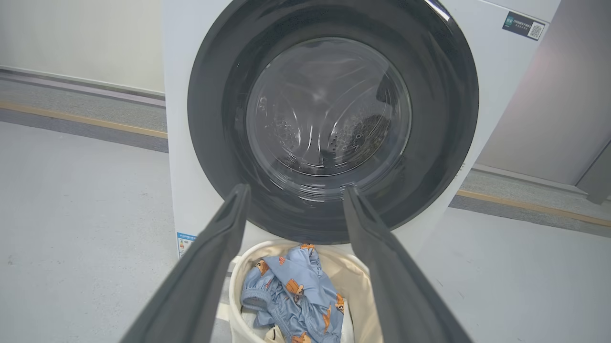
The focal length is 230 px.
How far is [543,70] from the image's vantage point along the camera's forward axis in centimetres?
124.9

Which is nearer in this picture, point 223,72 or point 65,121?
point 223,72

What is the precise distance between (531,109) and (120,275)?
83.00 inches

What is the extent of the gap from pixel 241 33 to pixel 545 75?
1744 mm

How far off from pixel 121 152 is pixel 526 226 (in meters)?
2.149

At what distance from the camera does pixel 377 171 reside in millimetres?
487

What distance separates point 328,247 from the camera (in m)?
0.569

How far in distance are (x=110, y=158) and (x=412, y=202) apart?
1334 millimetres

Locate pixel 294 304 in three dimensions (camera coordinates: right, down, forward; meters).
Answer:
(-0.022, 0.268, 0.449)

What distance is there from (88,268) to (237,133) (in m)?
0.612

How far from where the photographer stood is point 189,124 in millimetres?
416

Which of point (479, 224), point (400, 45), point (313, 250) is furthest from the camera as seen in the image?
point (479, 224)

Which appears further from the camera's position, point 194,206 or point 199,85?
point 194,206

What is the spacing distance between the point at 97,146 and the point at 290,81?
51.48 inches

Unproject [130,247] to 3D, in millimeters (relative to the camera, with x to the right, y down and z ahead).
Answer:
(-543, 253, 703)

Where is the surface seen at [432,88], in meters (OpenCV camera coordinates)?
(0.203, -0.125, 0.373)

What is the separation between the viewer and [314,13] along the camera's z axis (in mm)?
337

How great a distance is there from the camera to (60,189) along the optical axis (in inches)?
33.77

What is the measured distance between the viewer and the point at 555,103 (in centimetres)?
132.5

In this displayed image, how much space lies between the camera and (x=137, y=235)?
2.465ft

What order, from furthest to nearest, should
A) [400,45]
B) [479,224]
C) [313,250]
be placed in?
[479,224] > [313,250] > [400,45]

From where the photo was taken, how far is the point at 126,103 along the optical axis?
1.318m

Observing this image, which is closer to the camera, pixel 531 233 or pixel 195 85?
pixel 195 85
